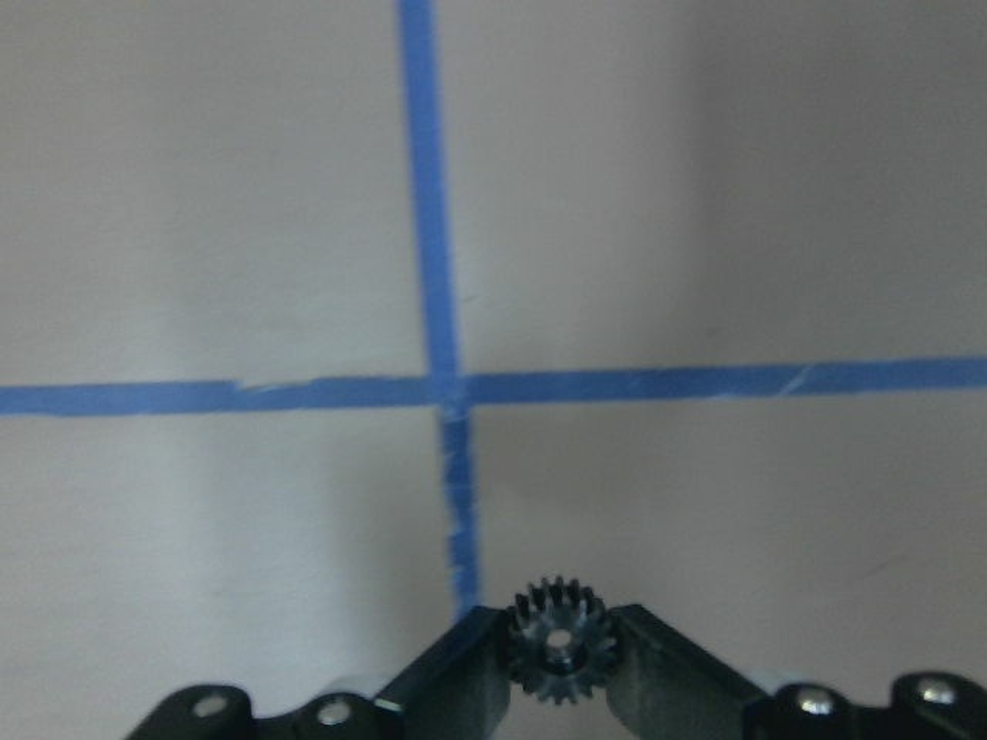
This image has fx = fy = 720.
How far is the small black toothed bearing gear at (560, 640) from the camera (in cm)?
13.7
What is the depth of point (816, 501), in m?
0.222
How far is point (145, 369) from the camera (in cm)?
21.7
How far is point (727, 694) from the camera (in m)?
0.107
